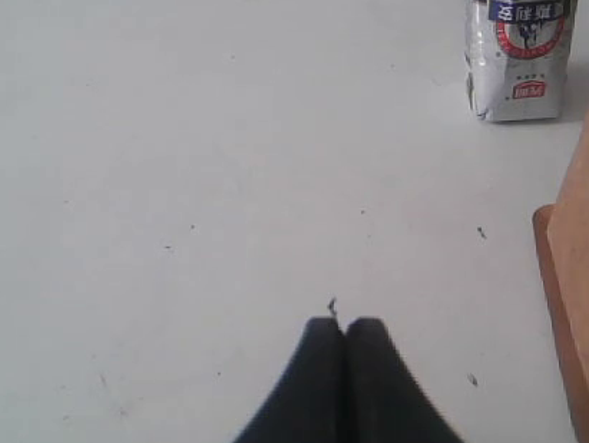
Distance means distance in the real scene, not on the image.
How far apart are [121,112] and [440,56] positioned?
0.619 ft

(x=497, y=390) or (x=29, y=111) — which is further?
(x=29, y=111)

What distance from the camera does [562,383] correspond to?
251mm

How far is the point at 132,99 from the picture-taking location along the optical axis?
408 mm

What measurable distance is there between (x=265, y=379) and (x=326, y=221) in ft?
0.278

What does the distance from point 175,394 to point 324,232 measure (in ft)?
0.314

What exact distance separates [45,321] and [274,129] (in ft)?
0.491

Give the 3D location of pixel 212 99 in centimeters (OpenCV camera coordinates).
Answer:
(-4.6, -6.9, 40.1)

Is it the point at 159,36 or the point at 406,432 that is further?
the point at 159,36

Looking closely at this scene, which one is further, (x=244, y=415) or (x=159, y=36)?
(x=159, y=36)

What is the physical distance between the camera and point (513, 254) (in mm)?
295

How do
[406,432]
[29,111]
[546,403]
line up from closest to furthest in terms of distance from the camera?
1. [406,432]
2. [546,403]
3. [29,111]

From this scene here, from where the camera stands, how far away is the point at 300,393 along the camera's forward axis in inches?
3.61

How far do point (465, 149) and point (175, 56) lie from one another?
0.194m

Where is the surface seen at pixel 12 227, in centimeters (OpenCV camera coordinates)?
(-13.0, 0.2, 33.8)

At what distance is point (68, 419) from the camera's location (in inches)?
10.27

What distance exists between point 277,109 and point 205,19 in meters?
0.121

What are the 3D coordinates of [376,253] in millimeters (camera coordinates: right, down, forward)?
(35, 14, 304)

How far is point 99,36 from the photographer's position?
1.522ft

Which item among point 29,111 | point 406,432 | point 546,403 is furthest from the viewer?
point 29,111

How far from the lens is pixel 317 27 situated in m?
0.451

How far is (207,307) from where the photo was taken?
0.291 meters

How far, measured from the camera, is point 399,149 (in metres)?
0.353
